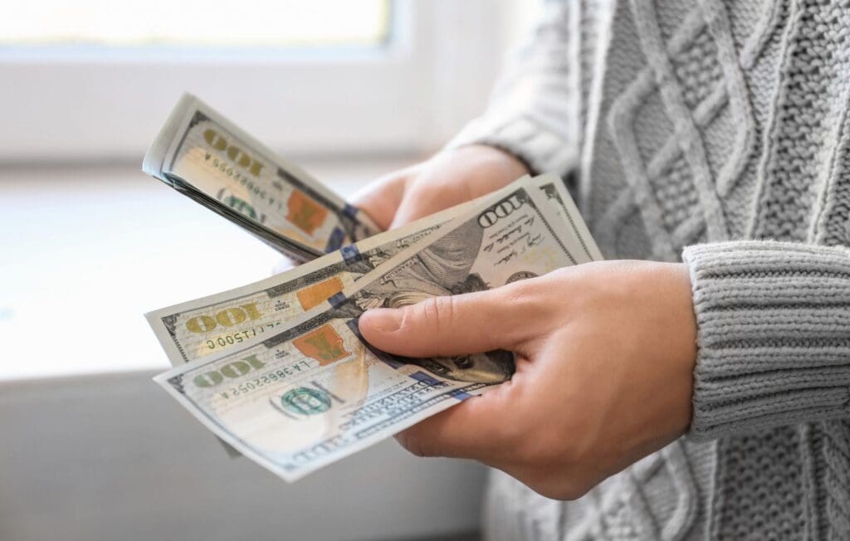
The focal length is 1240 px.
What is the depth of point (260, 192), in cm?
52.2
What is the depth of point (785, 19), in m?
0.434
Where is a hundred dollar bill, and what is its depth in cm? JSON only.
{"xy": [302, 289], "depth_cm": 45.9}
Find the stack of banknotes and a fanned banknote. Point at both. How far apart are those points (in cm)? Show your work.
Stack of banknotes: at (314, 309), depth ~ 44.9 cm
Fanned banknote: at (355, 380), depth ~ 42.7 cm
Offset across the image ~ 2.9 cm
Depth offset = 44.9 - 42.7 = 2.2 cm
Straight-line distance = sqrt(offset across the image**2 + depth offset**2) = sqrt(2.9**2 + 2.2**2) = 3.6 cm
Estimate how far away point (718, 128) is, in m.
0.469
